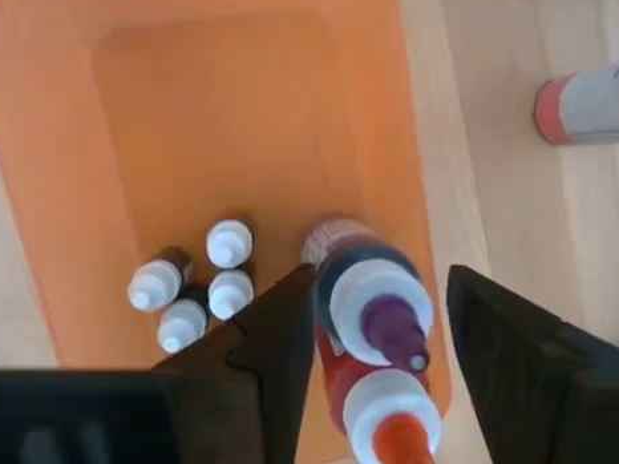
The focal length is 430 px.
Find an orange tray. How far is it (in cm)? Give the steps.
Location: (193, 104)
Edge pixels: (5, 181), (414, 129)
Size in pixels = sqrt((414 - 5)^2 + (181 - 129)^2) = 412 px
Physical size ≈ 18.3 cm
Distance from the camera = focal length * physical size / size in pixels = 430 * 18.3 / 412 = 19.1 cm
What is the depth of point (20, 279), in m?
0.189
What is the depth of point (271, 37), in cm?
19.2
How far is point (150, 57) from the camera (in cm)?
18.5
